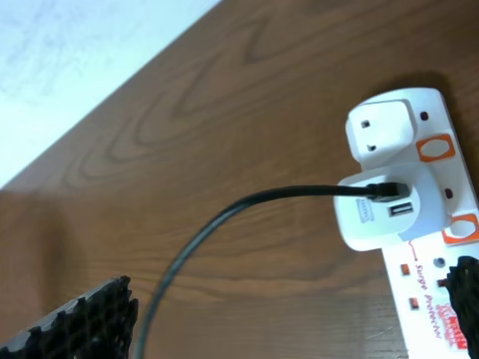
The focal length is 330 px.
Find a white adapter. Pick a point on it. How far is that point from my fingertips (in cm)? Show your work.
Where the fingertips would meet: at (277, 296), depth ≈ 9.5 cm
White adapter: at (424, 227), depth ≈ 18.8 cm
Forward = object depth − fingertip depth = 18.8 − 9.5 = 9.3 cm
Right of the fingertips ≈ 8.5 cm
Down from the fingertips ≈ -0.6 cm
Total distance = √(forward² + right² + down²) = √(9.3² + 8.5² + (-0.6)²) = 12.6 cm
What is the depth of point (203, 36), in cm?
41.3
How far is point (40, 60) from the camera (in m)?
0.46
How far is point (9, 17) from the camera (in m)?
0.38
